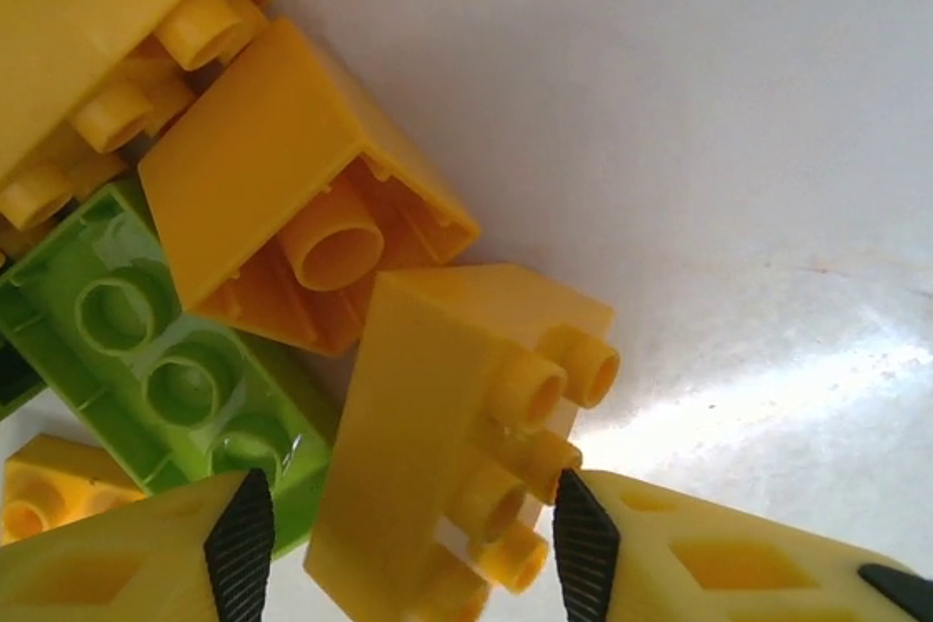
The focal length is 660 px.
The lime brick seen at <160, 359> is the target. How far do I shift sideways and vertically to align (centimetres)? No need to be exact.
4 to the left, then 1 up
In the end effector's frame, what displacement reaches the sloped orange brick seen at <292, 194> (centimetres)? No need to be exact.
1 to the left, then 4 up, then 1 forward
